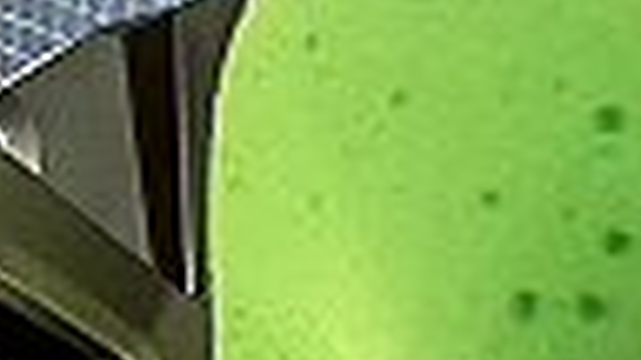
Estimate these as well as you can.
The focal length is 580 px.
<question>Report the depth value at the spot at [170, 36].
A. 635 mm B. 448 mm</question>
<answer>B</answer>
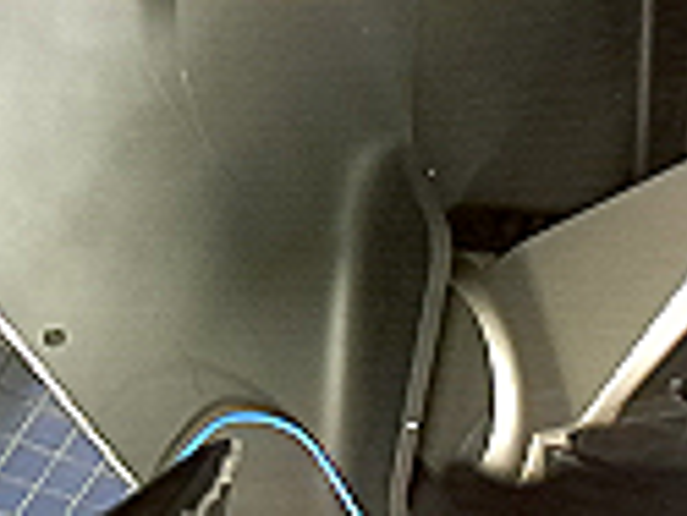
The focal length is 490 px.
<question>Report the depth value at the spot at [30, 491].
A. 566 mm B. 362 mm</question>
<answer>A</answer>
